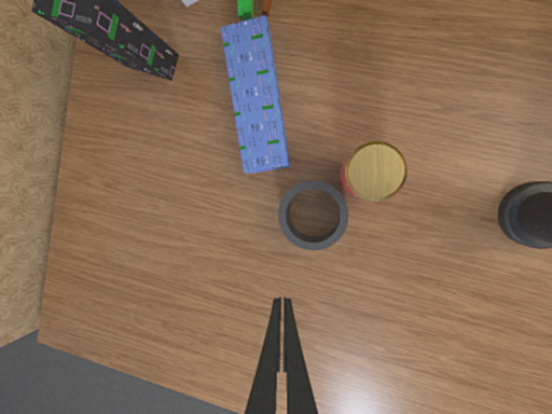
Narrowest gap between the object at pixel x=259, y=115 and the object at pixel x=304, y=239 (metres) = 0.031 m
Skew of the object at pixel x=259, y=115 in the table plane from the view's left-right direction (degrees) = 81 degrees
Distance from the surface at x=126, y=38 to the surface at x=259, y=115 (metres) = 0.189 m
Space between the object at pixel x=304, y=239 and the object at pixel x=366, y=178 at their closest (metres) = 0.010 m
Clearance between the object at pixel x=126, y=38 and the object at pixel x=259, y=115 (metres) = 0.083 m
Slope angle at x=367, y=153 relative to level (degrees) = 1 degree
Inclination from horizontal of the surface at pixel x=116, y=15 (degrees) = 90 degrees
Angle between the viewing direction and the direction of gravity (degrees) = 11 degrees
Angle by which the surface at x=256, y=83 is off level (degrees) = 0 degrees
